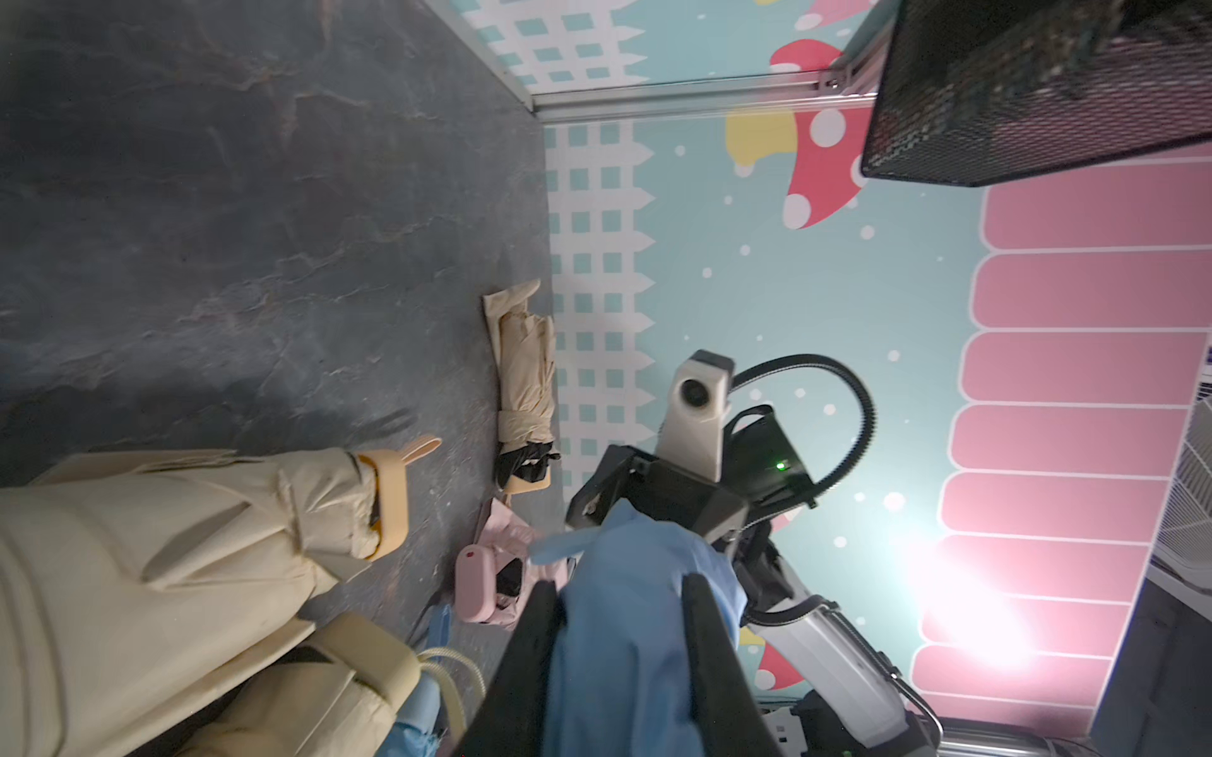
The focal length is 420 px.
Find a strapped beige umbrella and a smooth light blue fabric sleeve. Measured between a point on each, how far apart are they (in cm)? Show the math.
Strapped beige umbrella: at (519, 332), depth ≈ 43.5 cm
Smooth light blue fabric sleeve: at (620, 660), depth ≈ 7.7 cm
Gap across the image ≈ 12.7 cm
Depth gap = 43.5 - 7.7 = 35.8 cm
Distance = √(gap across the image² + depth gap²) = √(12.7² + 35.8²) = 38.0 cm
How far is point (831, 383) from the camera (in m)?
0.665
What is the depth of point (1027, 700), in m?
0.730
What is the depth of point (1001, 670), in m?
0.725
